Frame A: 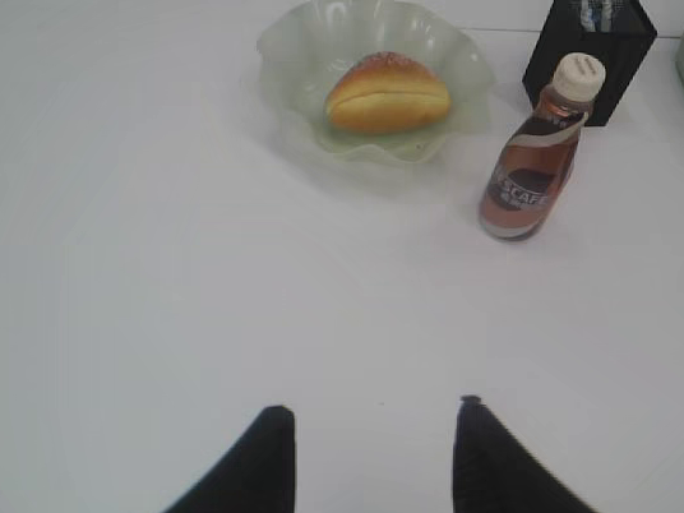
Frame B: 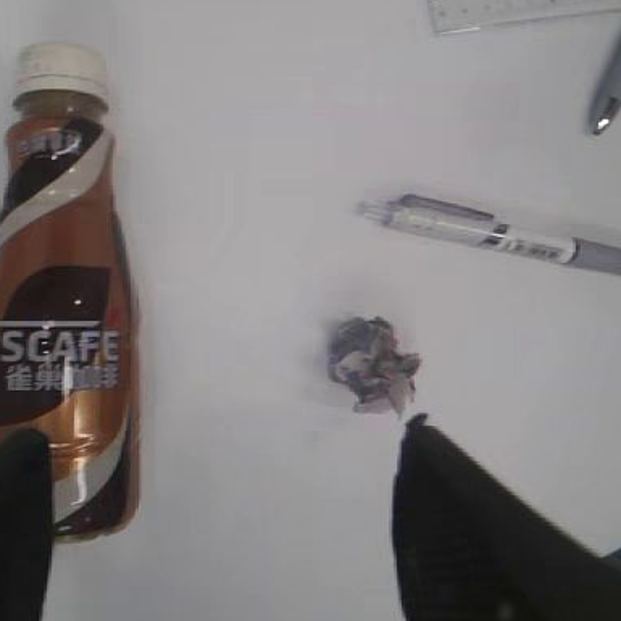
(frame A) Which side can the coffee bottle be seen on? right
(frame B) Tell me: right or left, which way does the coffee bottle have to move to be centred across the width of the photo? right
